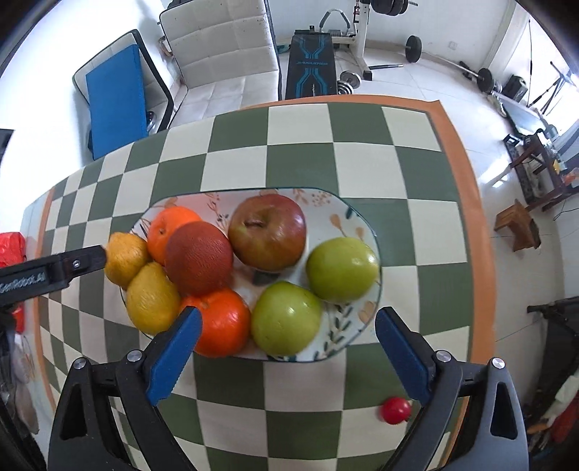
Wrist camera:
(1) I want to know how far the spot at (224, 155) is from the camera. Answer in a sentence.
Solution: The depth of the spot at (224, 155) is 9.9 inches.
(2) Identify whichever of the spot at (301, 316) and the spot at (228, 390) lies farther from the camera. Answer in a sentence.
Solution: For the spot at (301, 316) versus the spot at (228, 390), the deeper object is the spot at (228, 390).
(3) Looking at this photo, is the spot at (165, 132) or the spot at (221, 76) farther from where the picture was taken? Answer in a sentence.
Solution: For the spot at (165, 132) versus the spot at (221, 76), the deeper object is the spot at (221, 76).
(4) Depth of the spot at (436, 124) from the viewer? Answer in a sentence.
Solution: Measured from the camera, the spot at (436, 124) is 9.3 inches away.
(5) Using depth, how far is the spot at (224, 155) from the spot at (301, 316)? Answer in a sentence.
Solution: The direct distance between the spot at (224, 155) and the spot at (301, 316) works out to 8.2 inches.
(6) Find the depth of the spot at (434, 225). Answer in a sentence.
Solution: The camera is separated from the spot at (434, 225) by 8.2 inches.
